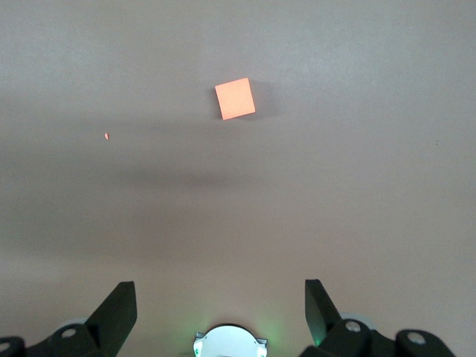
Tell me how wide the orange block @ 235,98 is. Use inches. 2.3 in
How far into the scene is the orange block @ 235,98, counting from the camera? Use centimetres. 50.9 cm
